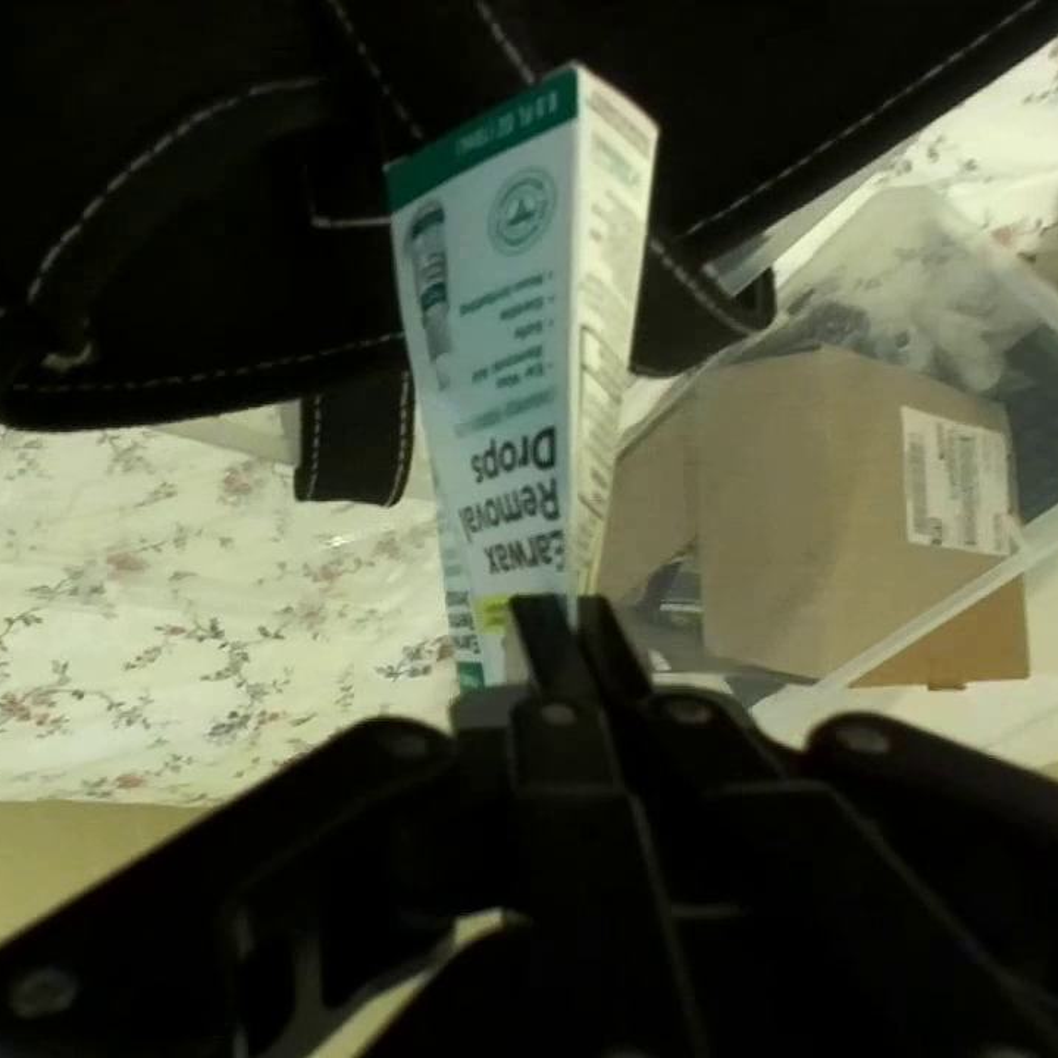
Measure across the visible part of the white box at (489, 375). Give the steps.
Actual size ≈ 3.6 cm
Opposite edges: (413, 367), (626, 390)
Size in pixels = √((626 - 413)² + (390 - 367)²) = 214 px
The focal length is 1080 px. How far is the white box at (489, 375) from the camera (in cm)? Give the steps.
Depth = focal length × actual size / size in pixels = 1080 × 3.6 / 214 = 18.2 cm
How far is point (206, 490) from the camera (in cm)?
69.0
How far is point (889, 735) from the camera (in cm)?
11.9
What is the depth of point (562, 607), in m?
0.158
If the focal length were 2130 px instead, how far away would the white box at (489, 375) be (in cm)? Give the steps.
Depth = focal length × actual size / size in pixels = 2130 × 3.6 / 214 = 35.8 cm
